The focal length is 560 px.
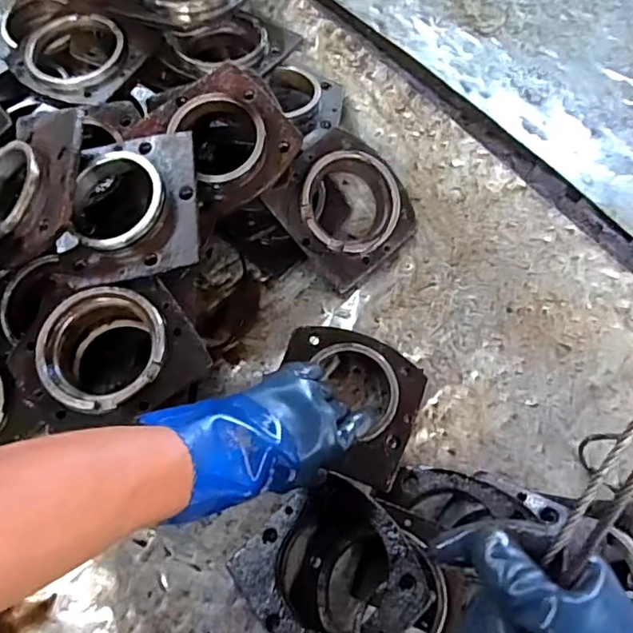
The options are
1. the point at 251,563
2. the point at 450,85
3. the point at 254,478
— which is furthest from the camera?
the point at 450,85

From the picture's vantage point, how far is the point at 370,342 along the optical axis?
61.2 cm

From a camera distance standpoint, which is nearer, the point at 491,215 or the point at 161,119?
the point at 161,119

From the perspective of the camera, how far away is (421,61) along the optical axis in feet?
2.565

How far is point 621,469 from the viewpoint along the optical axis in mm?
614

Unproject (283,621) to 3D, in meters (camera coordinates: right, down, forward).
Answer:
(-0.029, 0.271, 0.501)

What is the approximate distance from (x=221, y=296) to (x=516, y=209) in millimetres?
368

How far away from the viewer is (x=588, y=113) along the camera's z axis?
2.611 feet

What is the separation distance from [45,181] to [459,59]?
576 mm

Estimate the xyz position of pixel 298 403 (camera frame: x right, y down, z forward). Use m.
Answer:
(-0.016, 0.076, 0.495)

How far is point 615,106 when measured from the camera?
803 millimetres

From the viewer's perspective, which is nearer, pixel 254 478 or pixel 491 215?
pixel 254 478

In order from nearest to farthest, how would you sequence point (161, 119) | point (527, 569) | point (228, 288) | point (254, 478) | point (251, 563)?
point (527, 569), point (254, 478), point (251, 563), point (161, 119), point (228, 288)

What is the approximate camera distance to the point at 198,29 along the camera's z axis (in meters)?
0.704

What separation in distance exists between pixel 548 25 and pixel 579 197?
0.310m

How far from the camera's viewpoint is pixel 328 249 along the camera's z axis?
64.3 centimetres

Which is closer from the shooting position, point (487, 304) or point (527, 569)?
point (527, 569)

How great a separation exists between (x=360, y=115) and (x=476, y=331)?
31.4 centimetres

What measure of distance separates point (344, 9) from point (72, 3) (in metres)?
0.369

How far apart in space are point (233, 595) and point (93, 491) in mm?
291

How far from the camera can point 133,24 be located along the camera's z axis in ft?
2.256

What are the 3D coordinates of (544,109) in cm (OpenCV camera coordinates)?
(31.8, -28.8, 78.6)

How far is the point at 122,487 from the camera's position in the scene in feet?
1.071
